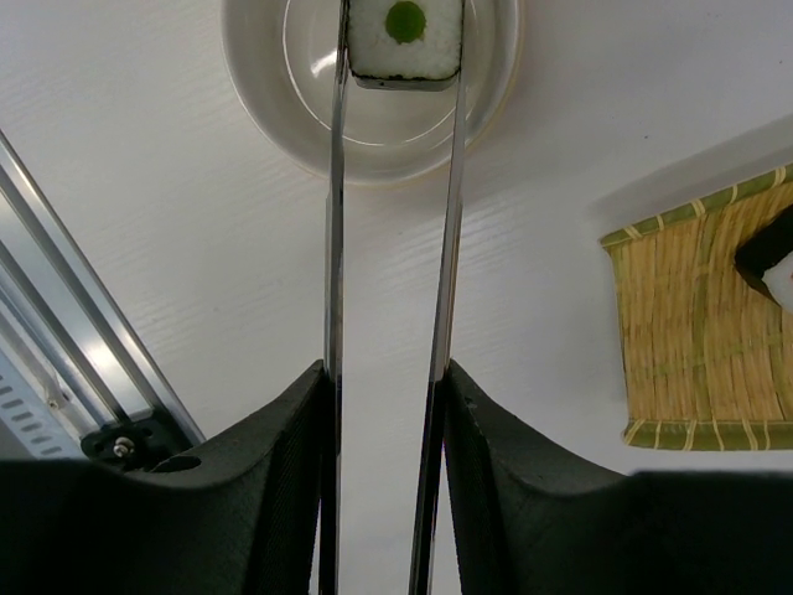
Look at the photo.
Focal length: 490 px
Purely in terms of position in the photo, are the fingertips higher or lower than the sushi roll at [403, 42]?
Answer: lower
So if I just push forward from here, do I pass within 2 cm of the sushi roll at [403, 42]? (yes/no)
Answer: no
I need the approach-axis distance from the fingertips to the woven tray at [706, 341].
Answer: 6.5 cm
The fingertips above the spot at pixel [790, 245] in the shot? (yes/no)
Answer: no
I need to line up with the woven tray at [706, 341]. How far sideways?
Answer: right 16.7 cm
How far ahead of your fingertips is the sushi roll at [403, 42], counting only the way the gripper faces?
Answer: 10.1 cm
